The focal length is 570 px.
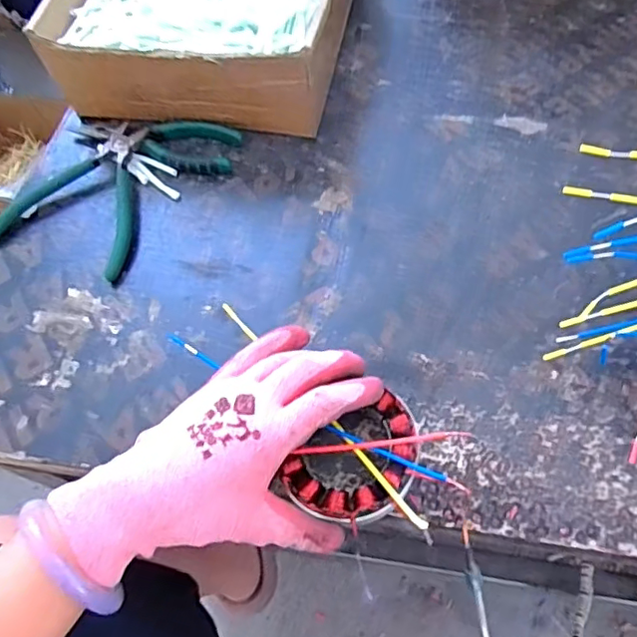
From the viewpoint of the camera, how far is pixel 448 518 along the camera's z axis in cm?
35.0

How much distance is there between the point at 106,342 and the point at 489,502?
29.1 cm

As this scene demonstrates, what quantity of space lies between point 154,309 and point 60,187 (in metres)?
0.158

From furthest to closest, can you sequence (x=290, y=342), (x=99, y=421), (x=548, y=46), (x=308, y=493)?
(x=548, y=46), (x=99, y=421), (x=290, y=342), (x=308, y=493)

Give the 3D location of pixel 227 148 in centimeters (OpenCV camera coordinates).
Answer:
(-8.1, -15.6, 52.0)

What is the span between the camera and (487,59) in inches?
21.75

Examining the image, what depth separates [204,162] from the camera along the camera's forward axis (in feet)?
1.648

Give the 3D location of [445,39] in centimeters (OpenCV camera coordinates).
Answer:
(13.4, -29.4, 57.3)

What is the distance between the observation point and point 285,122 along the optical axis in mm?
497

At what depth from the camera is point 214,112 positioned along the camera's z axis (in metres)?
0.508

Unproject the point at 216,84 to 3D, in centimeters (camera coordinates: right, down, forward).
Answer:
(-8.3, -19.5, 47.1)

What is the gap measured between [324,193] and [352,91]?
0.437 ft

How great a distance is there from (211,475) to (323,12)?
38.1 cm

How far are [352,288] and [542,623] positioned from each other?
63.7 cm

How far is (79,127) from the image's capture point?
0.532 meters

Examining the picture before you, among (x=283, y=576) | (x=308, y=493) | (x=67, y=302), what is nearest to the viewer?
(x=308, y=493)

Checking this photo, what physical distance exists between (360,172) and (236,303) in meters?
0.162

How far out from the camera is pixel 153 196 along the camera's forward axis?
499mm

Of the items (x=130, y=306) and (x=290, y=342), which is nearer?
(x=290, y=342)

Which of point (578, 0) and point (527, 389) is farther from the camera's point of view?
point (578, 0)

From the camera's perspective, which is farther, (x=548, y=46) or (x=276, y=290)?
(x=548, y=46)

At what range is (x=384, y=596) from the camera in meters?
0.837

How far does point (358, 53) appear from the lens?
57.1 cm
